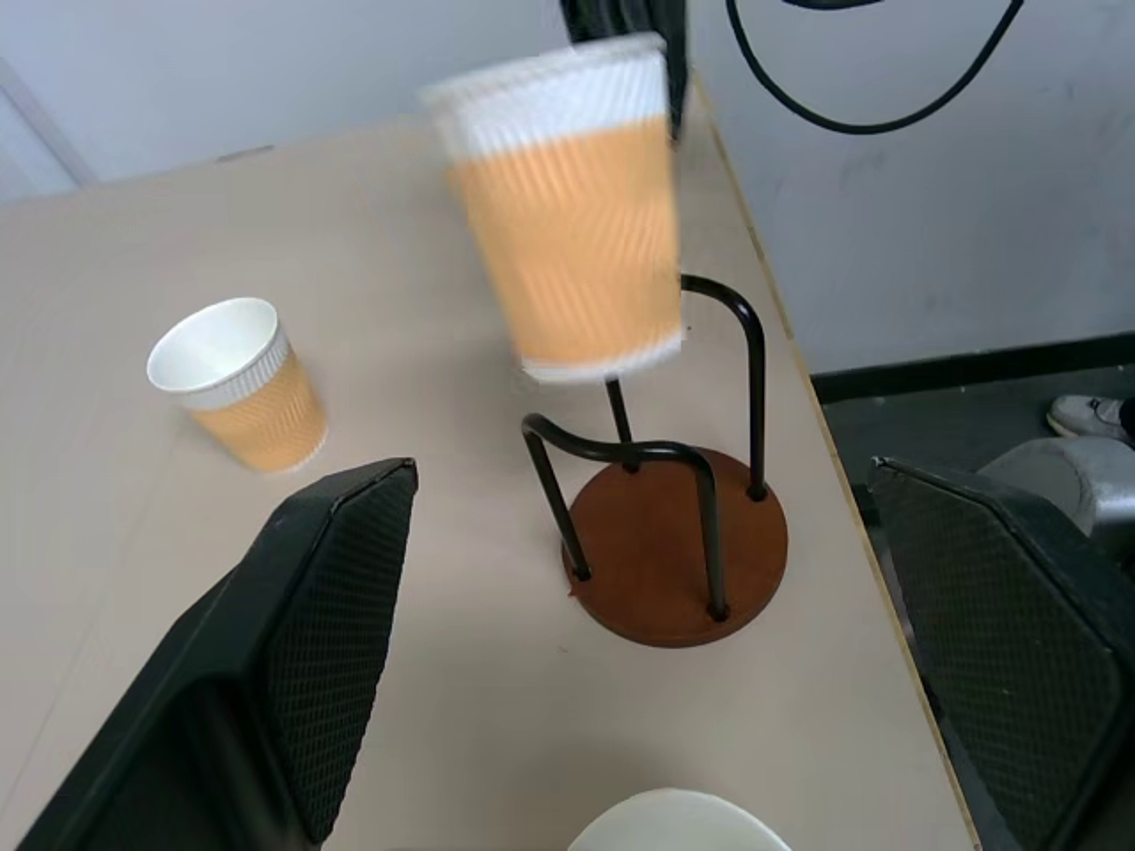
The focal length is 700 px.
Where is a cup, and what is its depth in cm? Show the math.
Location: (234, 399)
Opposite edges: (196, 312), (272, 470)
Apparent span = √((272 − 196)² + (470 − 312)²) = 175 px
Actual span ≈ 9.6 cm
Depth = focal length × actual span ÷ apparent span = 700 × 9.6 ÷ 175 = 38.4 cm
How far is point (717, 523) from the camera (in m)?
0.242
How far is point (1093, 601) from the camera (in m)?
0.062
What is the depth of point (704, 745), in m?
0.272
